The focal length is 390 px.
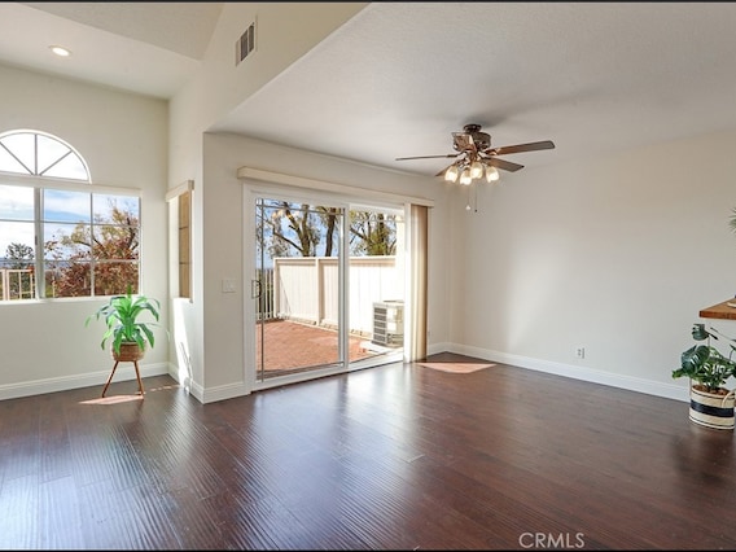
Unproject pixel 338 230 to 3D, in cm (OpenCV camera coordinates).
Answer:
(-35, -55, 464)

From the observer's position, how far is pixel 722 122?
291 centimetres

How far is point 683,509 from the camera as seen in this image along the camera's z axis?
2041 millimetres

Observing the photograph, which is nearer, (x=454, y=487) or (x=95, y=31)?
(x=95, y=31)

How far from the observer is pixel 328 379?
4454 mm

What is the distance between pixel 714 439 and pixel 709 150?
7.67 feet

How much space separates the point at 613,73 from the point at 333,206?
2.91 meters

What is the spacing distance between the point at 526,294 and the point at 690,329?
164cm

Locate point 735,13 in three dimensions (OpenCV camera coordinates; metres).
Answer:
(1.69, -1.21, 1.82)

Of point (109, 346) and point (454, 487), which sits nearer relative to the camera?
point (454, 487)

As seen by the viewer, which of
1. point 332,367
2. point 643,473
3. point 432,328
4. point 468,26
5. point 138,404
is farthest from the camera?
point 432,328

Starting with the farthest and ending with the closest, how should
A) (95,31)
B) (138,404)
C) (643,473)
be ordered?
(138,404)
(643,473)
(95,31)

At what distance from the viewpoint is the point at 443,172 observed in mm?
3892

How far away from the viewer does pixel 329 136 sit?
3742 millimetres

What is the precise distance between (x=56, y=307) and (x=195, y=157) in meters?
1.92

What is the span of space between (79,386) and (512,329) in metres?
4.98

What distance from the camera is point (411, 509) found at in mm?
2020

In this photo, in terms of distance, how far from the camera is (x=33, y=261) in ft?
7.01

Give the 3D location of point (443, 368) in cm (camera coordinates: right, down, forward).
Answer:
(95, 117, 494)

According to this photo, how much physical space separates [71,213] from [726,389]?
5.89m

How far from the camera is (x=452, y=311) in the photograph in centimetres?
589

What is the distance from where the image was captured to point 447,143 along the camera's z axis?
393 cm

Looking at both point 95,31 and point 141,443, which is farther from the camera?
point 141,443
